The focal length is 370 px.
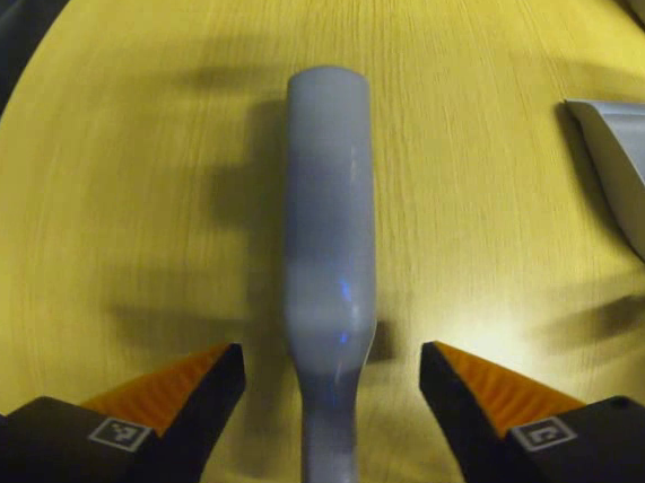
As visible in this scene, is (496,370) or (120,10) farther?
(120,10)

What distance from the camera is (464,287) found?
147 mm

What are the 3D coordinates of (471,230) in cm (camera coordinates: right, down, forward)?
(6.6, -0.4, 15.1)

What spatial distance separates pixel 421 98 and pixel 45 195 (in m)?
0.210

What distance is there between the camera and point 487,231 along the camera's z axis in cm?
15.0

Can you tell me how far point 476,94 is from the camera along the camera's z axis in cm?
15.9

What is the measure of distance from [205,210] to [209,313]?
5.2 centimetres

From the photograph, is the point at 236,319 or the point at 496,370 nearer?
the point at 496,370

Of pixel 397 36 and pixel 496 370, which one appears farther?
pixel 397 36

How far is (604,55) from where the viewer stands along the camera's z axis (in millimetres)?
161

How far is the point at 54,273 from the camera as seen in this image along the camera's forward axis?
5.97 inches

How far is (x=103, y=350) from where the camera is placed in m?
0.149

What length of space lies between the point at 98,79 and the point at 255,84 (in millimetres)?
105

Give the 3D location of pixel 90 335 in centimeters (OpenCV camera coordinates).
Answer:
(-11.5, 5.9, 15.0)

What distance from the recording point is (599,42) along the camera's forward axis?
0.162 metres

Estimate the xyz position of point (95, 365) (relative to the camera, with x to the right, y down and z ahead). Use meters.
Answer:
(-0.114, 0.076, 0.148)

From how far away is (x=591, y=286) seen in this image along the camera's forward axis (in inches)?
5.70

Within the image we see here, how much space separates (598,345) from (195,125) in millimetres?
243

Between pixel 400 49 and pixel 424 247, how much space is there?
0.119 meters

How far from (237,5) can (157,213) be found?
0.150m

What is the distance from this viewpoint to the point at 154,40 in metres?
0.170
